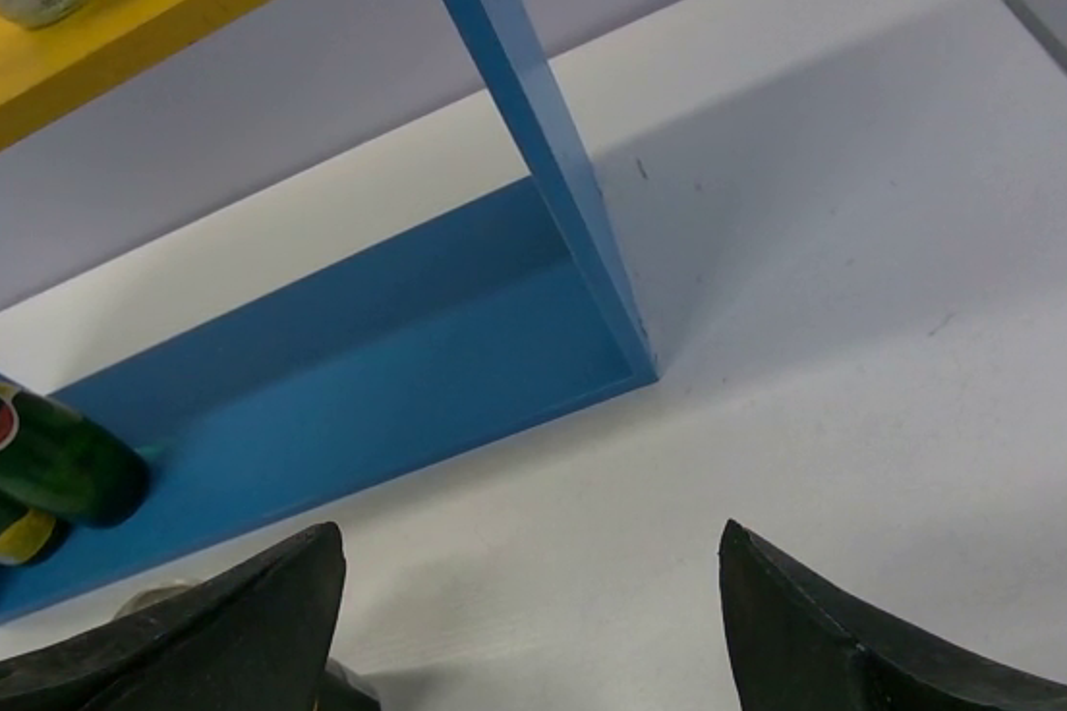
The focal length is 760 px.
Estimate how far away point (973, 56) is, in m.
0.458
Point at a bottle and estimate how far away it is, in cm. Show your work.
Position in the image: (33, 447)
Edges: (6, 494), (47, 398)
Apparent size = sqrt((47 - 6)**2 + (494 - 398)**2) = 104 px
True size ~ 6.5 cm
Depth = focal length * true size / apparent size = 760 * 6.5 / 104 = 47.5 cm
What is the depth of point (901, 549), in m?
0.346
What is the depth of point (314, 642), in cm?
13.3
